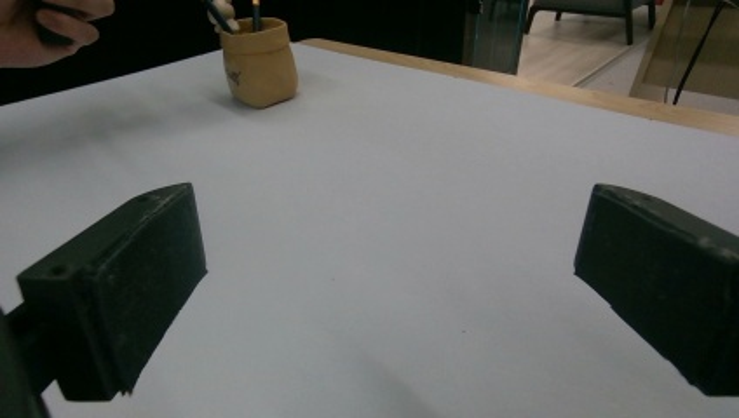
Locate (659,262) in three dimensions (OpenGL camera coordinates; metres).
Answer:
(0.054, -0.010, -0.070)

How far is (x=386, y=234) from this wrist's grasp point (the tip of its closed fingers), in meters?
0.12

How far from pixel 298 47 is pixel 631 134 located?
0.48 meters

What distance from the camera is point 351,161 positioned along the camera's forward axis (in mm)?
309

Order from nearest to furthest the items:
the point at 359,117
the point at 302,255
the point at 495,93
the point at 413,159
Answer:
1. the point at 302,255
2. the point at 413,159
3. the point at 359,117
4. the point at 495,93

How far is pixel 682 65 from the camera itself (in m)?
1.20

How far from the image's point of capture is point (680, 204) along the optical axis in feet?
0.77

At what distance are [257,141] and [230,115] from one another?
79 mm

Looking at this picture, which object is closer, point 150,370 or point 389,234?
point 150,370

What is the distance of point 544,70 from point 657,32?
4.168 ft

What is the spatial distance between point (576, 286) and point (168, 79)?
552mm

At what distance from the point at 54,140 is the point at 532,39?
3365 mm

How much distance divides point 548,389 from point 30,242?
31.8 centimetres

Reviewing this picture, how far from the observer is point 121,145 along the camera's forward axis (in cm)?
36.3

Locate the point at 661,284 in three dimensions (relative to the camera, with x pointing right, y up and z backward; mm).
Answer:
(54, -14, -70)

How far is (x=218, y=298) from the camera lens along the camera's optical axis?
20.3 centimetres

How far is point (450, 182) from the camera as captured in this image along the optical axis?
27.6cm

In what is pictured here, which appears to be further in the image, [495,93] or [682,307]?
[495,93]

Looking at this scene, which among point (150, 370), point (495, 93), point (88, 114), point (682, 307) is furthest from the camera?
point (88, 114)

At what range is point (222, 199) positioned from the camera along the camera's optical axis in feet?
0.91

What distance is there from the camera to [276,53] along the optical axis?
15.15 inches

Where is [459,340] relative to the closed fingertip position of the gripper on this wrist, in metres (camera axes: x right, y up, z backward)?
(0.033, -0.054, -0.060)

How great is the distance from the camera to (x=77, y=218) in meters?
0.27

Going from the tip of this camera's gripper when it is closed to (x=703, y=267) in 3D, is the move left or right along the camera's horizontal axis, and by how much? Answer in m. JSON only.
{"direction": "right", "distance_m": 0.046}

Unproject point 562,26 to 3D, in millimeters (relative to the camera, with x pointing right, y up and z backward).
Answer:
(1685, 1585, -3277)

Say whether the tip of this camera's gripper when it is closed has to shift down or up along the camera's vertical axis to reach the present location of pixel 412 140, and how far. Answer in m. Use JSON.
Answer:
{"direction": "up", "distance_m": 0.066}

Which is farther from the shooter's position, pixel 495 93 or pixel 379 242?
pixel 495 93
